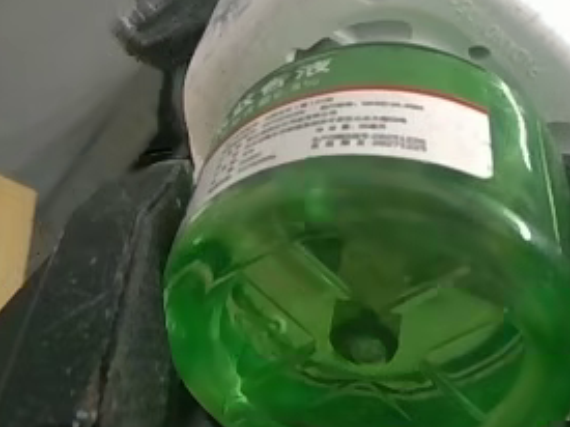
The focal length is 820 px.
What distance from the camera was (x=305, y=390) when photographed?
3.55 inches

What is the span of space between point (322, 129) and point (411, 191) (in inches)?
0.47

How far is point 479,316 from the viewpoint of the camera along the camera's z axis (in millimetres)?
80

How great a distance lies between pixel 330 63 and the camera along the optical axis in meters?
0.089

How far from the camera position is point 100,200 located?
85mm

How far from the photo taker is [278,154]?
0.259 ft

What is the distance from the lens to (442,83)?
0.277ft

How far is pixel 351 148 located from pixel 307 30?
3.6cm

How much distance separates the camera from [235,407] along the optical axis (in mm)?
91

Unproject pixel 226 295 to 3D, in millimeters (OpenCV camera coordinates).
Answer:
(-6, 8, 83)

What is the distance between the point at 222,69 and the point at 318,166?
43 mm

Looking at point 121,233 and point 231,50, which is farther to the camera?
point 231,50

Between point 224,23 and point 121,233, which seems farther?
point 224,23

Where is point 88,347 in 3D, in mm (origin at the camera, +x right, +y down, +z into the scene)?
(-15, 10, 65)

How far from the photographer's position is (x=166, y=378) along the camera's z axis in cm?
8.5

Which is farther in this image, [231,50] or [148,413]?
[231,50]

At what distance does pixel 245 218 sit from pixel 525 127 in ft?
0.106

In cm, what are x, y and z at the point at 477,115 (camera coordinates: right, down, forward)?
(1.9, -1.0, 8.2)

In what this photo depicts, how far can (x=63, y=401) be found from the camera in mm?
61

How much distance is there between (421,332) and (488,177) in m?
0.018

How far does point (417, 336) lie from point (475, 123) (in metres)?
0.022
